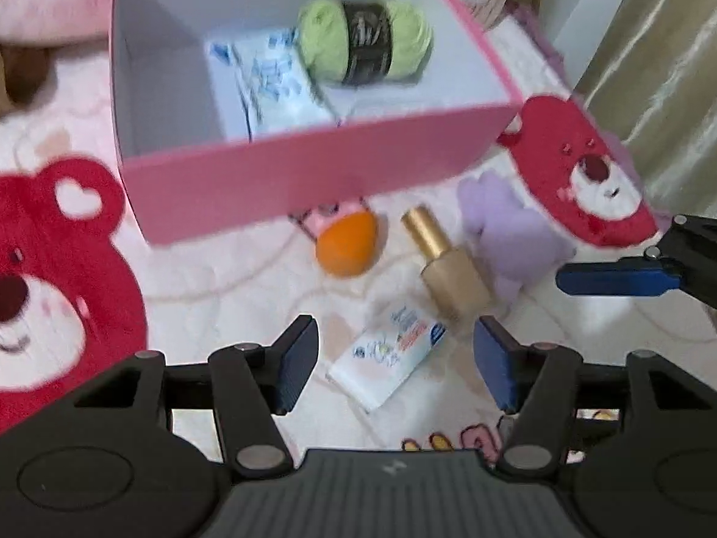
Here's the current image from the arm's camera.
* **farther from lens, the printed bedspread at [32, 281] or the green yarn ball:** the green yarn ball
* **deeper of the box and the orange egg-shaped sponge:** the orange egg-shaped sponge
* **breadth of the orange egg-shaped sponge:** 1.7 inches
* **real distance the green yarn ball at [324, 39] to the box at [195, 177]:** 7.5 inches
